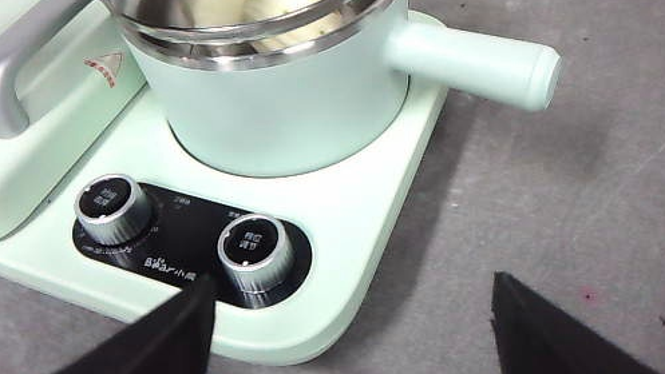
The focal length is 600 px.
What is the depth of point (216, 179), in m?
0.34
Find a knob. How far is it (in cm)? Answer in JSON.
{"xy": [113, 206], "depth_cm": 30.7}
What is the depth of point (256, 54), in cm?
27.2
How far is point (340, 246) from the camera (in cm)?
30.0
